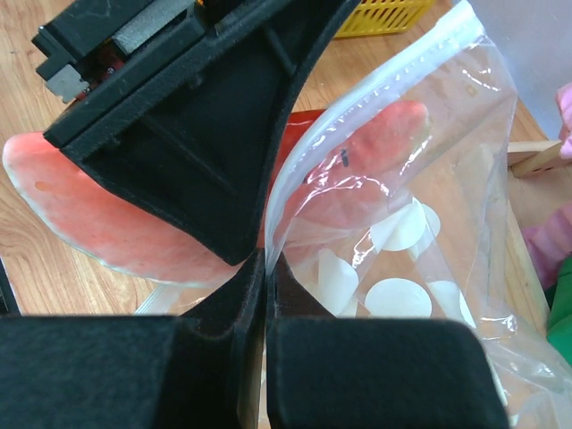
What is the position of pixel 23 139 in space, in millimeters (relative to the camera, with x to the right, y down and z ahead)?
(-85, -24, 112)

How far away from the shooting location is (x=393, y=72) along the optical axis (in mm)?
122

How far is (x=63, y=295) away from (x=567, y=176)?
0.656 metres

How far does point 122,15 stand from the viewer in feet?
0.282

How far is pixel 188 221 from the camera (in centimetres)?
12.3

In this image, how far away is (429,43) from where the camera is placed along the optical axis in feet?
0.392

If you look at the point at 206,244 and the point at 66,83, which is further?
the point at 206,244

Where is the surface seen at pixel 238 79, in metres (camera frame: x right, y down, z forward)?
(-0.013, -0.037, 0.097)

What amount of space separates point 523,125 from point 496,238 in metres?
0.244

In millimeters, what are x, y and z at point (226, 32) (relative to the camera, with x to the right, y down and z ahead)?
(-13, -42, 80)

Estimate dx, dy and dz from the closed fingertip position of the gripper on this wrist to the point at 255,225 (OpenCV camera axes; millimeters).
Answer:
(-4, -14, -15)

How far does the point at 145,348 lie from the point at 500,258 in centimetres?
44.0

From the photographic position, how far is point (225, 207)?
0.125 m

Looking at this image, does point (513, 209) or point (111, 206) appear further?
point (513, 209)

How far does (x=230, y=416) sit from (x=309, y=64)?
83 mm

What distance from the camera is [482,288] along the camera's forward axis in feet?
1.195

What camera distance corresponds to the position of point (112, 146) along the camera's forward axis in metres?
0.095

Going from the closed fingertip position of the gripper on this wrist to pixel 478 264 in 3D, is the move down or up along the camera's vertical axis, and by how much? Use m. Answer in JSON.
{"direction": "down", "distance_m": 0.038}

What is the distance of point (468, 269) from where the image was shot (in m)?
0.367

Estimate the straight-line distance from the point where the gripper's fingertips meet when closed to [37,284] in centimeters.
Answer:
27.3

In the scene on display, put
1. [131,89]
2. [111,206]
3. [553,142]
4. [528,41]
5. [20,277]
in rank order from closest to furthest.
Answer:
1. [131,89]
2. [111,206]
3. [20,277]
4. [553,142]
5. [528,41]

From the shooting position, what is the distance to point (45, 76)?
0.087m

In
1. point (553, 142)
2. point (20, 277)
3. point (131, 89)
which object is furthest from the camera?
point (553, 142)

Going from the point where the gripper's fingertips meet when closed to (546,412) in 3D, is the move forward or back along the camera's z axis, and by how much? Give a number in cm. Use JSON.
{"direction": "forward", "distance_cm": 18.3}

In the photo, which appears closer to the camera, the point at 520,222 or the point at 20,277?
the point at 20,277

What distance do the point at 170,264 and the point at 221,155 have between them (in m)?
0.058
